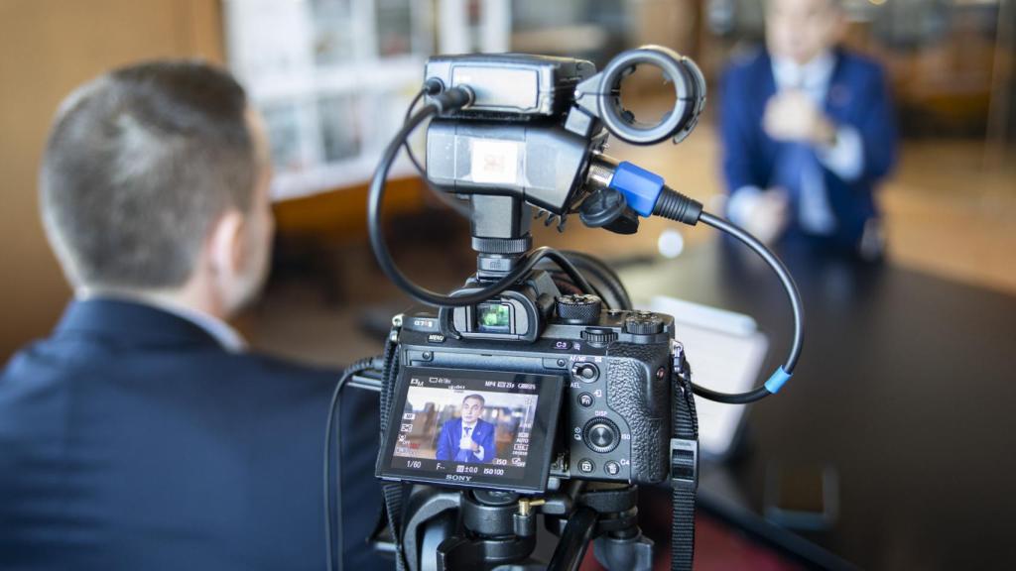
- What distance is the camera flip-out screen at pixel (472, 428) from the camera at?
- about 61.2 cm
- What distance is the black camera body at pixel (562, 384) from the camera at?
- about 61.1 cm
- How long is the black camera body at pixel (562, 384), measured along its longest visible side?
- about 12.2 cm
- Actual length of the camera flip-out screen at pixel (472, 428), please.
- about 7.3 cm
